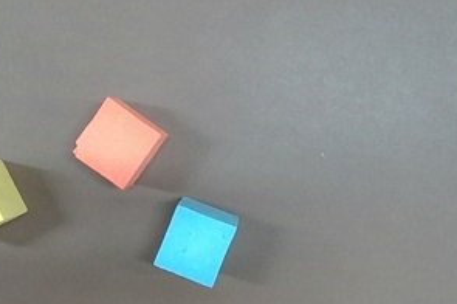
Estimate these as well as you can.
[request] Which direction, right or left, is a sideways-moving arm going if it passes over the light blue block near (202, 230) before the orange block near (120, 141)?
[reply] left
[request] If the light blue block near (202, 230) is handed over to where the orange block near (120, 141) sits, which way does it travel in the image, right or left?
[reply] left
